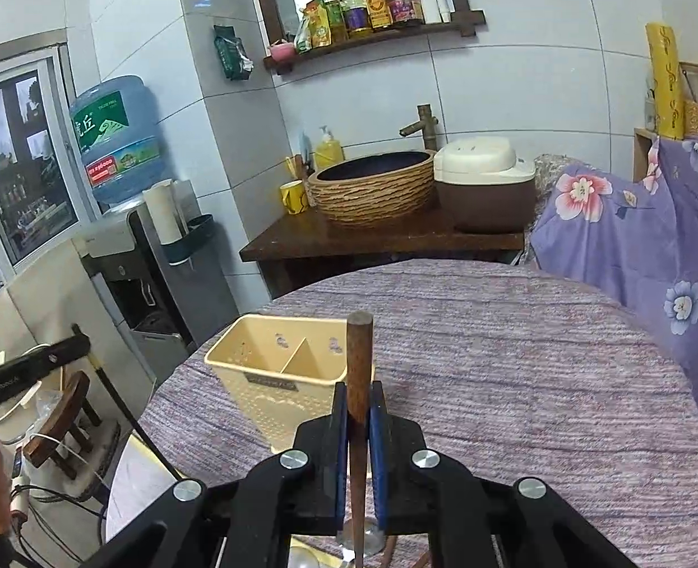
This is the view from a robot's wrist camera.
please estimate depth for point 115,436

603 mm

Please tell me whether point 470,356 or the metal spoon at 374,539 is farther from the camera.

point 470,356

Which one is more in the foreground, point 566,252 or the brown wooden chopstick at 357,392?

the brown wooden chopstick at 357,392

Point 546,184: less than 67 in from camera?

yes

